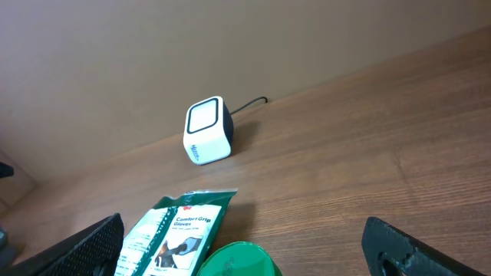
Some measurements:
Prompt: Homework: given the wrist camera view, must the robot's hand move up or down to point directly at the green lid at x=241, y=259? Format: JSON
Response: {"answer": "down"}

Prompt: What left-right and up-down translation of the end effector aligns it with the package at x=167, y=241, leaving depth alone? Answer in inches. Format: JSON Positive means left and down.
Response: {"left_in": 3.5, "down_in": 6.3}

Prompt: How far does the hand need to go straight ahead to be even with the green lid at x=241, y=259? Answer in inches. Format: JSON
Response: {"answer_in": 2.4}

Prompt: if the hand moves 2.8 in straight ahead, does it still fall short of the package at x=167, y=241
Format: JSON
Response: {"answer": true}

